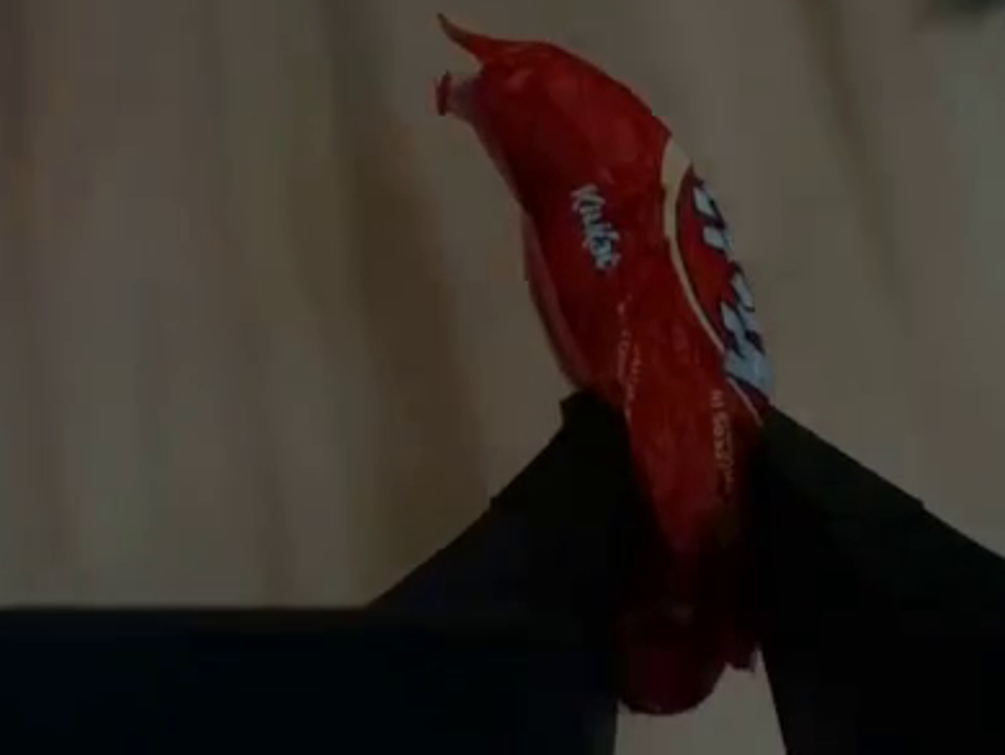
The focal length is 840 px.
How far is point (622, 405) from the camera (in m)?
0.088
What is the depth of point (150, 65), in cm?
17.9
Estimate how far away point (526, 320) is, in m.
0.186
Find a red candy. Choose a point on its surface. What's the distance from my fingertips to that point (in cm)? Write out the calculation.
Where the fingertips would meet: at (694, 444), depth ≈ 11.0 cm
Red candy: at (642, 295), depth ≈ 9.0 cm
Ahead = object depth - fingertip depth = 9.0 - 11.0 = -2.0 cm
Right of the fingertips ≈ -0.7 cm
Down from the fingertips ≈ -1.9 cm
Total distance = √(ahead² + right² + down²) = √((-2.0)² + (-0.7)² + (-1.9)²) = 2.8 cm
